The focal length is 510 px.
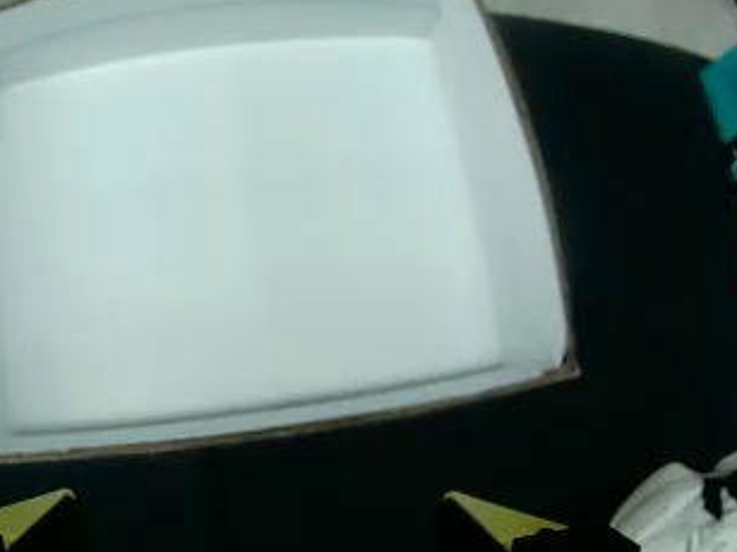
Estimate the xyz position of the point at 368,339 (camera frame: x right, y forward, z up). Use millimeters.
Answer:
(0, 363, -45)

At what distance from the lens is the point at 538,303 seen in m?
0.32

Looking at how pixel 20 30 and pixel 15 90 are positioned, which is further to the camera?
pixel 15 90

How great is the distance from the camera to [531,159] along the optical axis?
1.004ft

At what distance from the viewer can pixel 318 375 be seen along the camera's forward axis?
350 millimetres

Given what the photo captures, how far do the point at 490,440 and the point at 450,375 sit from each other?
63 millimetres

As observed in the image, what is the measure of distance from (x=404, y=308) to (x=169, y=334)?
0.17m

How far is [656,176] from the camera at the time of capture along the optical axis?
462 mm

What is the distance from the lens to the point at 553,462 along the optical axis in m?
0.38

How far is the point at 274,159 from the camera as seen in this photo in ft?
1.20

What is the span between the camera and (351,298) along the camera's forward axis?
364mm

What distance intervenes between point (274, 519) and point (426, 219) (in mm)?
248

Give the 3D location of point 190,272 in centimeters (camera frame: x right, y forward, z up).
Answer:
(-12.4, 34.0, 0.3)

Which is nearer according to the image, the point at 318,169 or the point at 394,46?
the point at 318,169

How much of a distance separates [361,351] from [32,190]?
0.911ft

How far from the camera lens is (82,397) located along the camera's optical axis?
308mm

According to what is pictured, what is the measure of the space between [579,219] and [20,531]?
1.471ft

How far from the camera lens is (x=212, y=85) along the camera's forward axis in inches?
14.37

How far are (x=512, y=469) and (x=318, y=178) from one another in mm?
271

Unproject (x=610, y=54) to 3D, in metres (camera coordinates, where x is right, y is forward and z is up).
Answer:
(0.278, 0.478, 0.242)
